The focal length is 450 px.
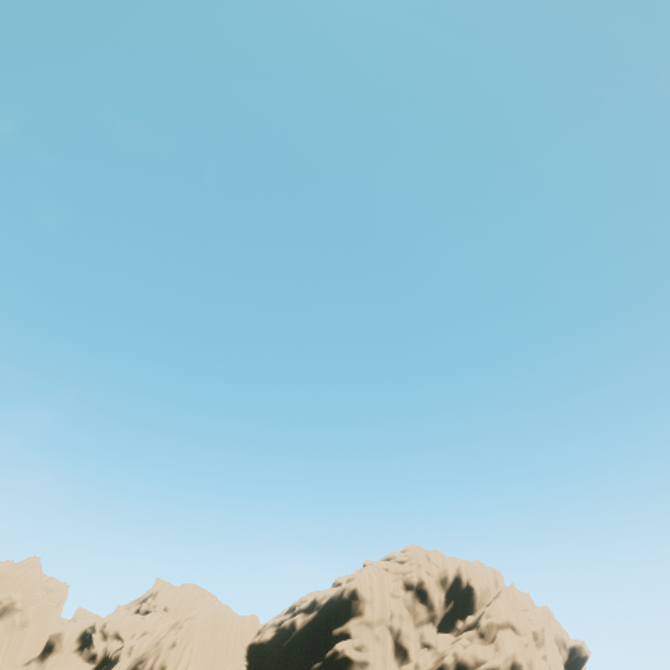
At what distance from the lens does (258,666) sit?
148ft

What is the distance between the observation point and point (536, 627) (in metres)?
45.5

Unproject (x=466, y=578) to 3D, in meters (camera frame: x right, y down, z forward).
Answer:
(15.25, 29.01, 48.86)

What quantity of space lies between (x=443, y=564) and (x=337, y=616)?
45.1 ft

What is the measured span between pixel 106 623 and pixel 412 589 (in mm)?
36831

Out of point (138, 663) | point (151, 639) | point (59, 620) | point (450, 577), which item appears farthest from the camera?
point (59, 620)

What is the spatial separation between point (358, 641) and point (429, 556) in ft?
44.3

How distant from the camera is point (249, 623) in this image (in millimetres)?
49582

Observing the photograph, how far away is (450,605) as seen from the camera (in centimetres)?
4731

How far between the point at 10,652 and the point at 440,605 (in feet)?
158

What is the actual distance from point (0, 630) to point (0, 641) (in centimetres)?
140

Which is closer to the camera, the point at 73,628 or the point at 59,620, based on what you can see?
the point at 73,628

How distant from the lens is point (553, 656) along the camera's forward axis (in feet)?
154

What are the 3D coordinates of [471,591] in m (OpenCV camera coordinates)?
(15.66, 30.30, 48.47)

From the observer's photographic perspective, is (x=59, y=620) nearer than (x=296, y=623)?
No

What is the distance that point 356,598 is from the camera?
44.7 meters

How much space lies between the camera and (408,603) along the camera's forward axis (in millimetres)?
45659

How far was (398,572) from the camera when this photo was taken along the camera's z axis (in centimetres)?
4839

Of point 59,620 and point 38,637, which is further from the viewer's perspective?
point 59,620

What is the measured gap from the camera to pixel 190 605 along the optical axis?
57.8 meters

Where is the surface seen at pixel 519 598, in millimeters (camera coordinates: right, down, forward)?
(21668, 31670, 49330)

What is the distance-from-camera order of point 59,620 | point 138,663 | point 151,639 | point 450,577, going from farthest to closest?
point 59,620, point 450,577, point 151,639, point 138,663

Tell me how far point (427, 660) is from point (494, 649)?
6.88 metres
